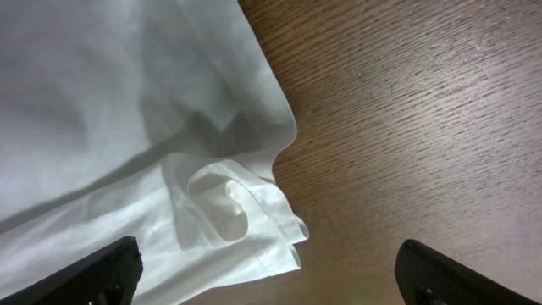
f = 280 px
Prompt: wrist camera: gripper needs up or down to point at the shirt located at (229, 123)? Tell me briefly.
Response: The gripper should go up.

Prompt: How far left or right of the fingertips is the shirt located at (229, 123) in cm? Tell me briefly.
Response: Something like 1.8 centimeters to the left.

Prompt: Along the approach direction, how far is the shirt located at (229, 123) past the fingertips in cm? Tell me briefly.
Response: 4.8 centimeters.

